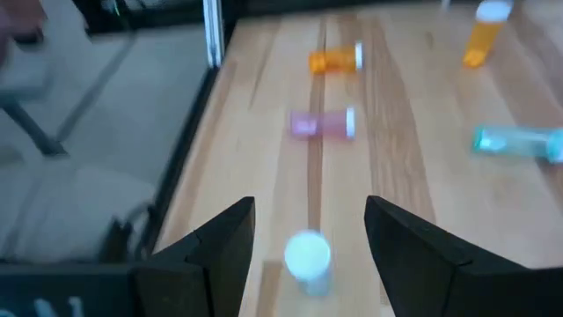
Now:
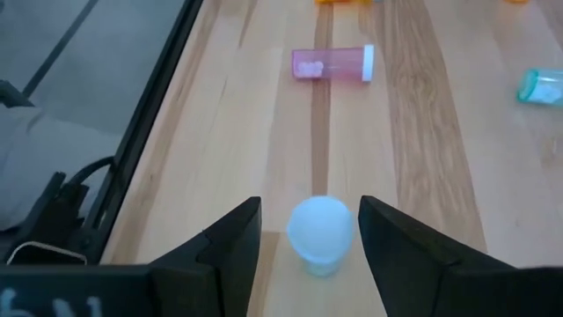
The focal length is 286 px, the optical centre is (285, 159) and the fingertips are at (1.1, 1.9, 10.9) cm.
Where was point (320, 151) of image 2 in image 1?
[314, 197]
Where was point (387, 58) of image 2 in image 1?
[368, 115]
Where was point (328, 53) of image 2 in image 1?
[320, 115]
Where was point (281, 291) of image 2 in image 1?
[284, 310]
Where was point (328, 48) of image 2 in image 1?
[320, 110]
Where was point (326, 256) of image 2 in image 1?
[318, 277]
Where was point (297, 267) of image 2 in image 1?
[296, 290]
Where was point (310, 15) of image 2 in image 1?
[306, 82]
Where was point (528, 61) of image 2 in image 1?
[481, 116]
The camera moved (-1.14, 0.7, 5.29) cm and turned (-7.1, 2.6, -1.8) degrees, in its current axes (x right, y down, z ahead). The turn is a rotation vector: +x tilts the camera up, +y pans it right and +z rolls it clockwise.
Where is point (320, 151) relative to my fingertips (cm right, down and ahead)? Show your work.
Same point in image 1: (314, 197)
Lens distortion: small
Corrected for the turn = (314, 197) rotated by (7.1, -2.6, 1.8) degrees = (300, 162)
Shift in x = 300 - 320 = -20 px
Pixels from centre = 300 - 285 = 15 px
Depth = (focal length * move right - pixels from centre * move ahead) / shift = (286 * (-1.14) - 15 * 5.29) / (-20) = (-326.04 - 79.35) / (-20) = -405.39 / (-20) = 20.3 cm
Right of the camera = (x - centre x) * depth / focal length = (320 - 285) * 20.3 / 286 = 2.5 cm
Down from the camera = (y - centre y) * depth / focal length = (151 - 159) * 20.3 / 286 = -0.6 cm
From the fingertips = (right, down, depth) - fingertips = (2.5, -0.6, 20.3) - (1.1, 1.9, 10.9) = (1.4, -2.5, 9.4) cm
Between the fingers? no
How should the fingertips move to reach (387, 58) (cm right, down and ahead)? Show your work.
Same point in image 1: (368, 115)
Lens distortion: small
Corrected for the turn = (368, 115) rotated by (7.1, -2.6, 1.8) degrees = (358, 81)
Shift in x = 358 - 387 = -29 px
Pixels from centre = 358 - 285 = 73 px
Depth = (focal length * move right - pixels from centre * move ahead) / shift = (286 * (-1.14) - 73 * 5.29) / (-29) = (-326.04 - 386.17) / (-29) = -712.21 / (-29) = 24.6 cm
Right of the camera: about 8.9 cm
Down from the camera: about -8.8 cm
From the fingertips = (right, down, depth) - fingertips = (8.9, -8.8, 24.6) - (1.1, 1.9, 10.9) = (7.8, -10.7, 13.7) cm
Between the fingers? no
